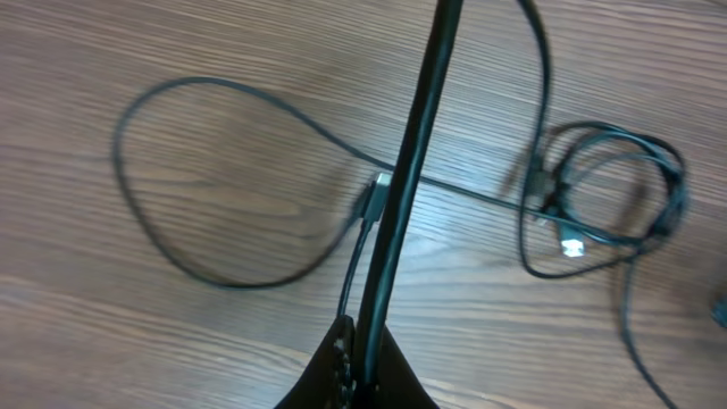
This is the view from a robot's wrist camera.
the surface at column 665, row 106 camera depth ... 0.31 metres
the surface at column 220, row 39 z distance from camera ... 0.30 metres
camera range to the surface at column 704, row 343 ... 0.33 metres
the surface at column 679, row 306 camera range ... 0.33 metres
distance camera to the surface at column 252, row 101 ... 0.31 metres
